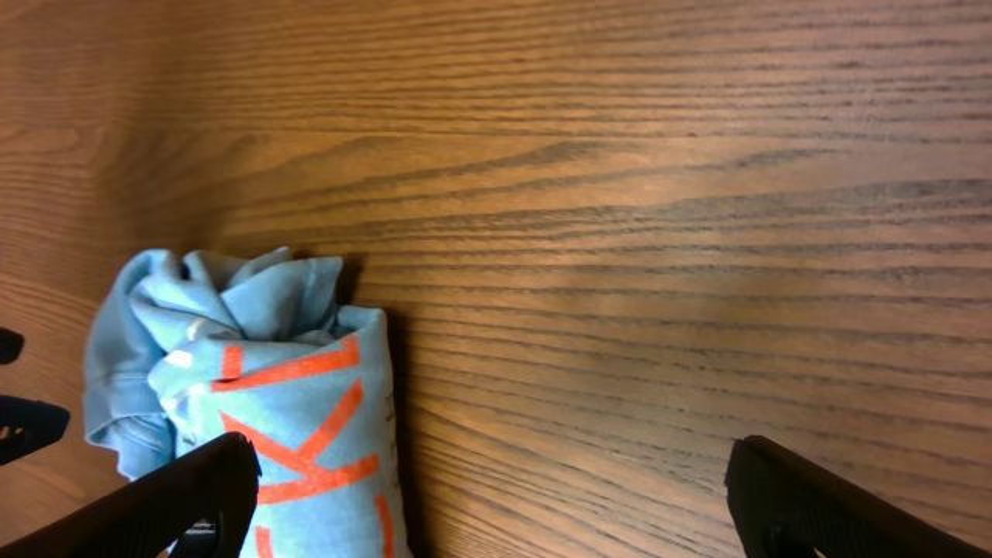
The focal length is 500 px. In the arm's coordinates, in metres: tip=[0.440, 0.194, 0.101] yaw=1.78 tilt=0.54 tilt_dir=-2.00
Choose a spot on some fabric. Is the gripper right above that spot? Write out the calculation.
Fabric: at (228, 351)
Going straight down, the gripper lands at: (615, 339)
Error right in the image ≈ -0.135 m
Error up in the image ≈ -0.007 m
Image right, in the arm's axes = (cos(yaw), sin(yaw)) = (cos(1.78), sin(1.78)) = (-0.208, 0.978)
Image up, in the arm's axes = (-sin(yaw), cos(yaw)) = (-0.978, -0.208)
Move = error right · image right + error up · image up = -0.135 · (-0.208, 0.978) + (-0.007) · (-0.978, -0.208) = (0.035, -0.131) m
Goal = tip + move = (0.440, 0.194) + (0.035, -0.131) = (0.475, 0.063) m
Length of the move = √(0.035² + (-0.131)²) = 0.136 m
Lined up (within 0.02 m)? 0.136 ≥ 0.02, so no
